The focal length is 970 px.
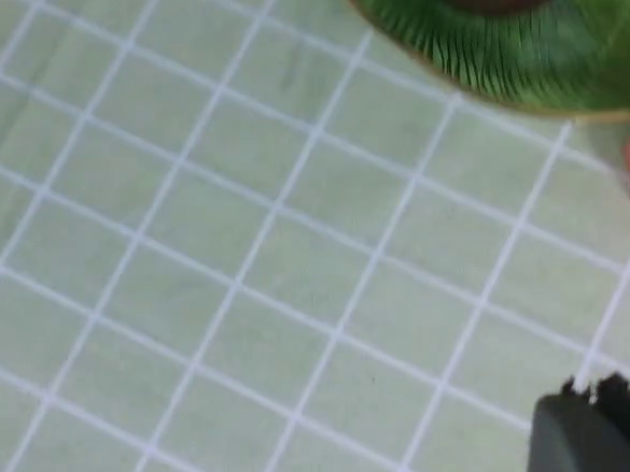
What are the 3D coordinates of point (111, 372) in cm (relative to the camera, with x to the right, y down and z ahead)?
(-8.6, 5.8, 40.7)

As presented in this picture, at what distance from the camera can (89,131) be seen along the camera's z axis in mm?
430

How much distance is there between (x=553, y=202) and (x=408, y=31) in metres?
0.096

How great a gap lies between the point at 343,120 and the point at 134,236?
0.347 feet

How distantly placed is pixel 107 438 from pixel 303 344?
9.1 centimetres

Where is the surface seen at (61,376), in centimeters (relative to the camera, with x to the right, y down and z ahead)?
(-10.7, 6.0, 40.5)

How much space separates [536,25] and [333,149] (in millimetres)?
106

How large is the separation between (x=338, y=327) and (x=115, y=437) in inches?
4.10

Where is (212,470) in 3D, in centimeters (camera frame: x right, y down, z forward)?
(-4.2, 9.7, 40.1)

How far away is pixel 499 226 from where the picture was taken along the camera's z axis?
1.410 feet

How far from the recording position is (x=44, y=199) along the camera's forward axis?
42.2cm

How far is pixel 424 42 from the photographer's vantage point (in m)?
0.430

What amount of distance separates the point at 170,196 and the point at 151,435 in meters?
0.104

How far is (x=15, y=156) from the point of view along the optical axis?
0.425 m

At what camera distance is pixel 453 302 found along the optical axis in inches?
16.57

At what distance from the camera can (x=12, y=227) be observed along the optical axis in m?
0.418

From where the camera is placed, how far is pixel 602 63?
1.448ft

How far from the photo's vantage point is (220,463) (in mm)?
401
